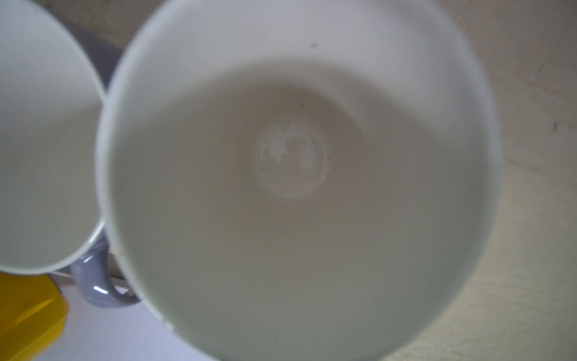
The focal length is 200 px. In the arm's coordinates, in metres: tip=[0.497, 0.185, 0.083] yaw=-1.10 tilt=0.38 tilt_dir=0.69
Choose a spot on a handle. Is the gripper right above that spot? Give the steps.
Handle: pixel (89, 268)
Going straight down, the gripper lands at: (290, 240)
Offset right in the picture: about -0.080 m
Offset up in the picture: about 0.017 m (measured parallel to the ground, though from here the point appears below the landing spot)
Picture right, in the arm's axes = (cos(yaw), sin(yaw)) = (cos(-1.10), sin(-1.10)) = (0.454, -0.891)
Picture up, in the arm's axes = (-sin(yaw), cos(yaw)) = (0.891, 0.454)
Move = offset right * picture right + offset up * picture up = -0.080 * (0.454, -0.891) + 0.017 * (0.891, 0.454) = (-0.021, 0.079) m
New position = tip + move = (0.497, 0.185) + (-0.021, 0.079) = (0.476, 0.264) m
Distance to move = sqrt((-0.021)^2 + 0.079^2) = 0.082 m
Lined up (within 0.02 m)? 0.082 >= 0.02, so no
